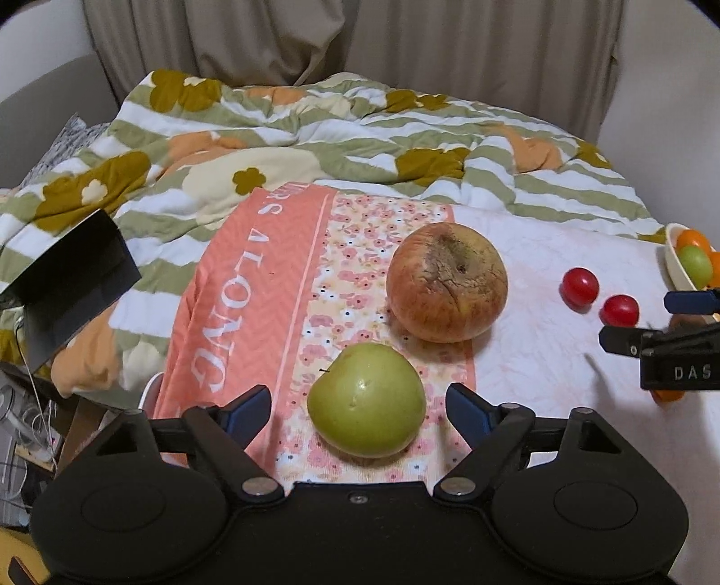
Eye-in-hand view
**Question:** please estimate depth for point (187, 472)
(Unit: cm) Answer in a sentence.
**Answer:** The distance from the camera to point (187, 472) is 6.1 cm.

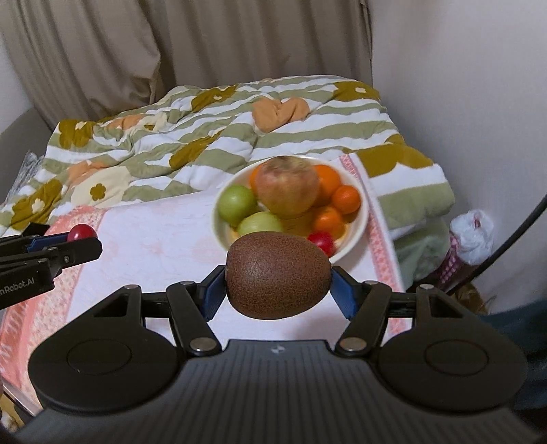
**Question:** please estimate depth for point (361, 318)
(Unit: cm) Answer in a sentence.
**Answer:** The distance from the camera to point (361, 318) is 7.0 cm.

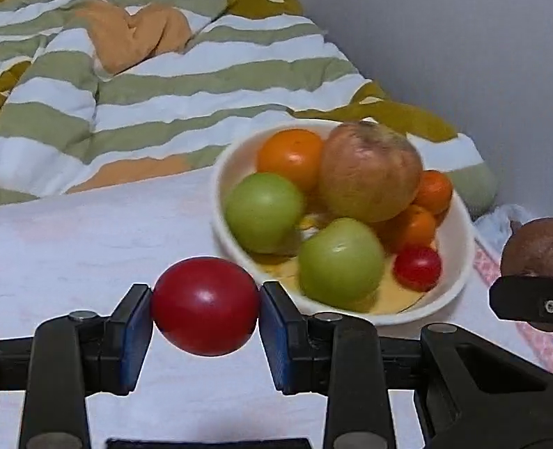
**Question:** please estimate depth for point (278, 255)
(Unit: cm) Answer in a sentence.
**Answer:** The distance from the camera to point (278, 255) is 35.9 cm.

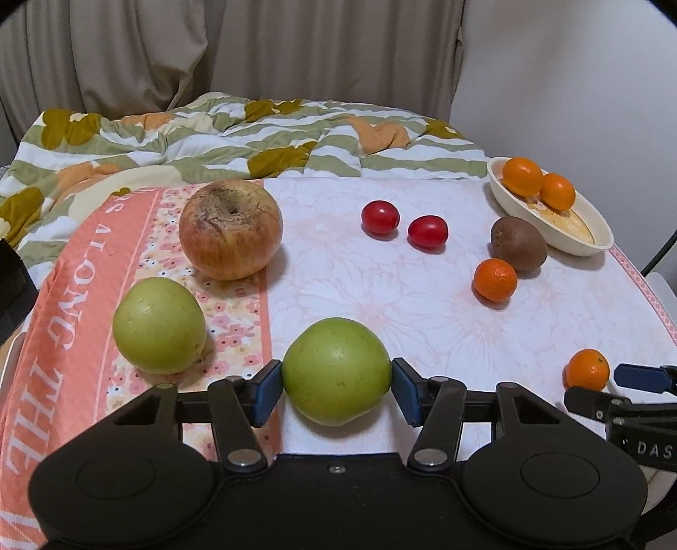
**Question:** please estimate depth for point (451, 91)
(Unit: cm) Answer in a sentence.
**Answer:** The distance from the camera to point (451, 91) is 116.8 cm.

